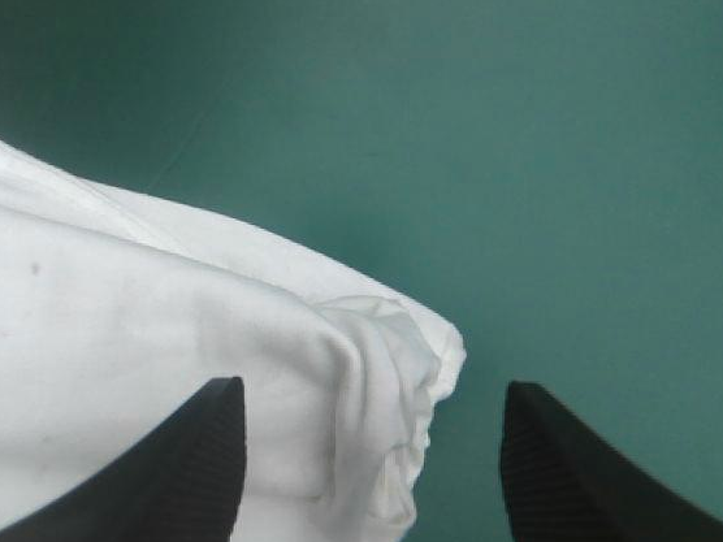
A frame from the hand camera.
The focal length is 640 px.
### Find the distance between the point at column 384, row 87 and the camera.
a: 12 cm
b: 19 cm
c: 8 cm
b

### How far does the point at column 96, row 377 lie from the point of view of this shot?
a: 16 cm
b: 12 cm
a

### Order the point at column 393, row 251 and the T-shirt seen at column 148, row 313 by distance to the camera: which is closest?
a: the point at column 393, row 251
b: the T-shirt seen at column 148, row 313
b

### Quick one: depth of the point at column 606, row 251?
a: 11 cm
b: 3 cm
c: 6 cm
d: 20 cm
d

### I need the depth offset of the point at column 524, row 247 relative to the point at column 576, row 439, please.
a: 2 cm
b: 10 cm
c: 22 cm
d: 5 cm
b

